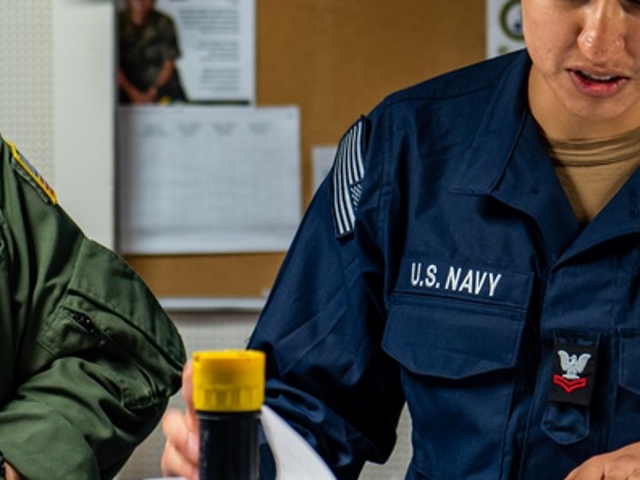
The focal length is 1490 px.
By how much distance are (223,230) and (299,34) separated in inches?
19.6

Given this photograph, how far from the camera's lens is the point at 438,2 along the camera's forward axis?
3537mm

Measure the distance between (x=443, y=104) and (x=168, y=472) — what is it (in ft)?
2.30

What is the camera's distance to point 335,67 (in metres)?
3.54

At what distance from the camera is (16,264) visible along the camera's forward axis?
217cm

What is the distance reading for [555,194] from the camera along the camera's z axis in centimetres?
195

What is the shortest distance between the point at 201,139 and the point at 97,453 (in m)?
1.52

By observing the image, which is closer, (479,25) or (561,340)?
(561,340)

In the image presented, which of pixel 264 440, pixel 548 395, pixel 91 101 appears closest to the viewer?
pixel 264 440

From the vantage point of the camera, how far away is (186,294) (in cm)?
357

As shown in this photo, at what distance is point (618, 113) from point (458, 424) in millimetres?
444

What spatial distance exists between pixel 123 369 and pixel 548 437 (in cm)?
65

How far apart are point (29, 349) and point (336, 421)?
0.49 meters

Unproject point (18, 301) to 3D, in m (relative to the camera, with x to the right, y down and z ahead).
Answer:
(-0.44, 0.09, 2.15)

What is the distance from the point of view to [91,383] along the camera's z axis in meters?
2.12

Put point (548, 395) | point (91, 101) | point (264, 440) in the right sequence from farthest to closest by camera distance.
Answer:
point (91, 101)
point (548, 395)
point (264, 440)

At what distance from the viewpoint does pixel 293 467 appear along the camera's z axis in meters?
1.47

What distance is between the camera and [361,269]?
2.01 metres

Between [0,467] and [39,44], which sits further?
[39,44]

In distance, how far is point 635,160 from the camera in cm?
198

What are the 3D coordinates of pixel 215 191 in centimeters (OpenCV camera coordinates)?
(-25, -12, 355)

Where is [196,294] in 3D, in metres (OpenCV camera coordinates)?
(-0.30, 0.13, 3.57)

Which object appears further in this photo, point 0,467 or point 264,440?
point 0,467
